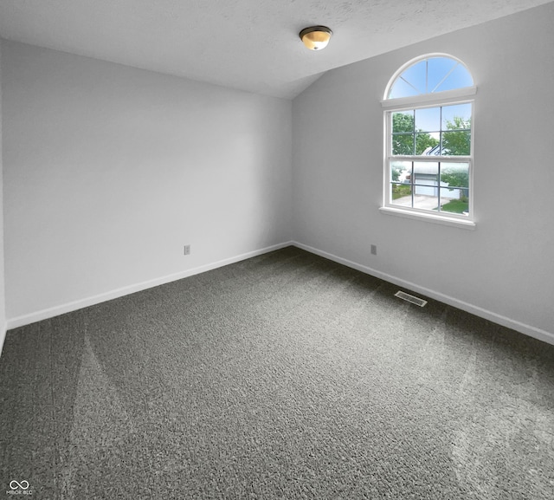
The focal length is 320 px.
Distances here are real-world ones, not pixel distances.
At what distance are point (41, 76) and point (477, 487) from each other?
4032 millimetres

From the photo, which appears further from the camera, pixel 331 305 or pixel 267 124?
pixel 267 124

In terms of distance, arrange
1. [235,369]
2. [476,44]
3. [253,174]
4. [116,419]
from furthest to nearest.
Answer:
[253,174] → [476,44] → [235,369] → [116,419]

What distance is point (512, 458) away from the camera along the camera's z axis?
160 centimetres

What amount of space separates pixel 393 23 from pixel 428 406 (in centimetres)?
258

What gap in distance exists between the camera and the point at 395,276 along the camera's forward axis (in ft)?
12.3

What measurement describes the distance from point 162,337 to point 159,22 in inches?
93.9

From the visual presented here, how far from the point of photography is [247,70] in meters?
3.42

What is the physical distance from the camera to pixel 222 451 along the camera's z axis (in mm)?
1644

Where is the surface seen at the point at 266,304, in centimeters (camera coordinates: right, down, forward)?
(-11, 55, 328)

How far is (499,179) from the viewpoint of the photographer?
2.73m

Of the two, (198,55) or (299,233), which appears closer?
(198,55)

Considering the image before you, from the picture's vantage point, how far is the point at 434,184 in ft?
10.8

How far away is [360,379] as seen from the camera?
86.4 inches

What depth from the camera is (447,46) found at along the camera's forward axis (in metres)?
2.92

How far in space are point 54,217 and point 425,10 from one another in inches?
132

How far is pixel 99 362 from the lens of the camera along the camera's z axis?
2359 millimetres

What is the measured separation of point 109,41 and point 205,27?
83cm

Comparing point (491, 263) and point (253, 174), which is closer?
point (491, 263)

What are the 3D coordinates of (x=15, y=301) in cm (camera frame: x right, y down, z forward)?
(-227, 45, 282)

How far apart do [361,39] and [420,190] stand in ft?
5.25

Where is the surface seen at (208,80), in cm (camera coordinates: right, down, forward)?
(-78, -193, 369)

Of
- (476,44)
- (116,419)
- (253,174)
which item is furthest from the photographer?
(253,174)
